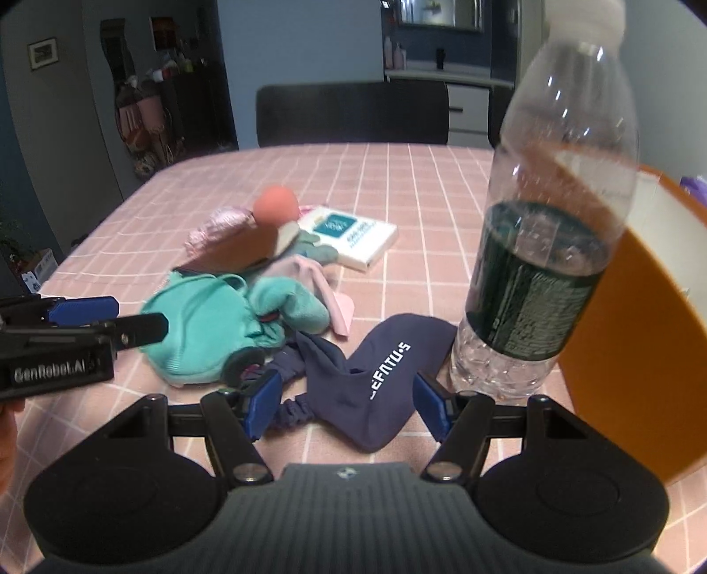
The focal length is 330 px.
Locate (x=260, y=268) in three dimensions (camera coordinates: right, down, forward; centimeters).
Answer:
(-7.0, -2.5, 25.4)

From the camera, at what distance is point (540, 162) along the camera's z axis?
3.74 inches

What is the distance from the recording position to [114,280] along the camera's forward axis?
0.323 meters

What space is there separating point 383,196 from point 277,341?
0.272m

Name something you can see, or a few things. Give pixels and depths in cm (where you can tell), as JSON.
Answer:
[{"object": "limp navy sock", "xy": [376, 375]}, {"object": "ribbed plastic bottle", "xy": [544, 265], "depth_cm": 11.1}, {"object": "orange box", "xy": [636, 353]}]

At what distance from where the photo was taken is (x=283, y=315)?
216 millimetres

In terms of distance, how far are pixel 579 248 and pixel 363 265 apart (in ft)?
0.687

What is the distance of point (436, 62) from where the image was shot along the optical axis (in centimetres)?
189.0

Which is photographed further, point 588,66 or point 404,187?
point 404,187

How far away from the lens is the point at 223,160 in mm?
595

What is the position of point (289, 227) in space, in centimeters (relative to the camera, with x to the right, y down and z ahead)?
(-5.3, -6.4, 28.5)

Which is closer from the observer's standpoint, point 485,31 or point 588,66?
point 588,66

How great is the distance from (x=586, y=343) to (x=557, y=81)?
0.168 metres

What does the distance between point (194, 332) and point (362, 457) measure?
0.475 feet

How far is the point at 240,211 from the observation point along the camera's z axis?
1.105ft

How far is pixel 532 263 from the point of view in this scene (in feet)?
0.375

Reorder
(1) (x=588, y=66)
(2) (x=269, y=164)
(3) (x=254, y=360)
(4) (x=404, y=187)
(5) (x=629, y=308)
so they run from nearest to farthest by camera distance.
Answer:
(1) (x=588, y=66) → (5) (x=629, y=308) → (3) (x=254, y=360) → (4) (x=404, y=187) → (2) (x=269, y=164)

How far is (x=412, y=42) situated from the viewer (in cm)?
179.1
